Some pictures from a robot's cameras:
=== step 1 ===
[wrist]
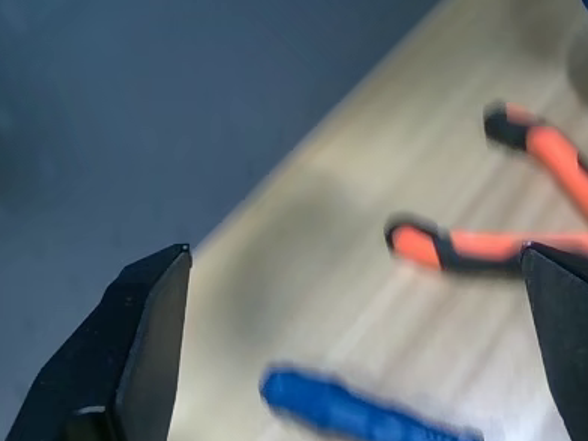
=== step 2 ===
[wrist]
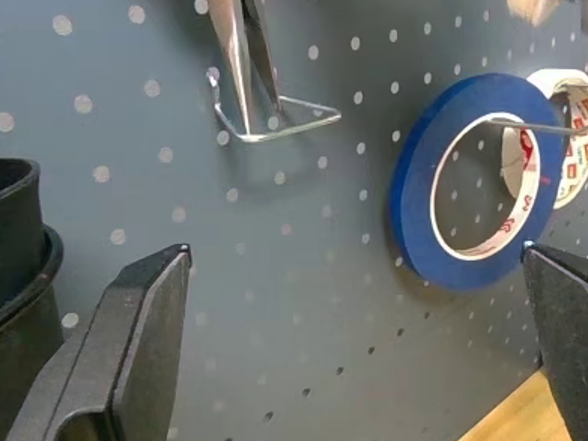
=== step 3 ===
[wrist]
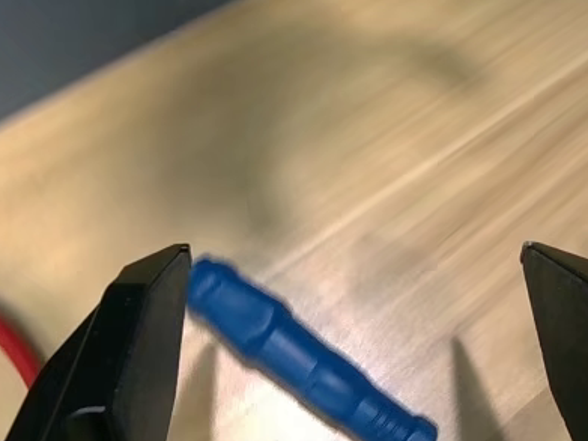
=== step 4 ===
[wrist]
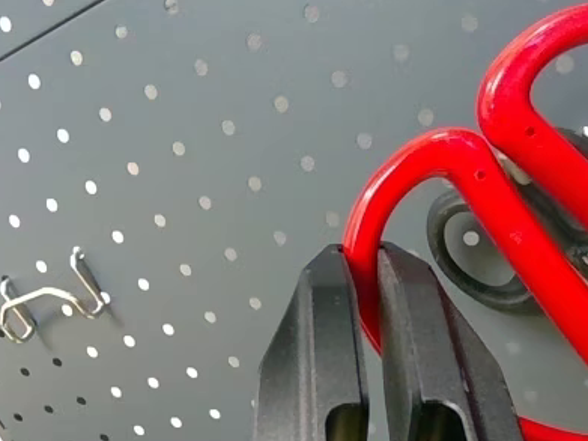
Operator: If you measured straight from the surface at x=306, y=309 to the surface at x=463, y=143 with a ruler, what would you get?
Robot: 4.6 cm
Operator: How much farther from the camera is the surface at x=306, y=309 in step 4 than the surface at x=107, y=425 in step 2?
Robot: 2.3 cm
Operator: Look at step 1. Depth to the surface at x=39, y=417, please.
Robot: 7.8 cm
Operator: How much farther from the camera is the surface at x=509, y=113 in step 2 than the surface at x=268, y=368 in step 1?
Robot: 5.9 cm
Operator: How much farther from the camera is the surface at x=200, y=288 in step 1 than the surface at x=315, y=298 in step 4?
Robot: 20.7 cm
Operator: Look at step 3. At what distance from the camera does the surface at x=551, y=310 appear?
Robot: 11.1 cm
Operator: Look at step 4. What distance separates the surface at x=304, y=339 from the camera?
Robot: 9.5 cm
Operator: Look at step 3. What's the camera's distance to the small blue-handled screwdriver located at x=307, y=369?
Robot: 17.3 cm
